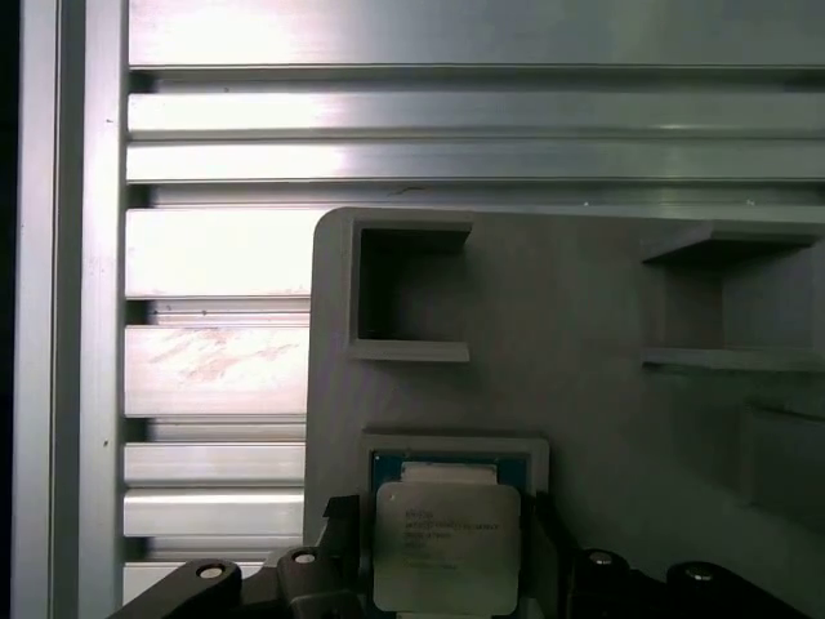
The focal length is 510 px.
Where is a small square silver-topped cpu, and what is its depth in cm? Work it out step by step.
Location: (447, 538)
Edges: (374, 549), (520, 549)
Apparent size = 520 − 374 = 146 px
Physical size ≈ 4.2 cm
Distance from the camera = focal length × physical size ÷ apparent size = 510 × 4.2 ÷ 146 = 14.7 cm
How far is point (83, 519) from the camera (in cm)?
17.0
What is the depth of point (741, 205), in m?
0.176
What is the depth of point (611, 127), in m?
0.176
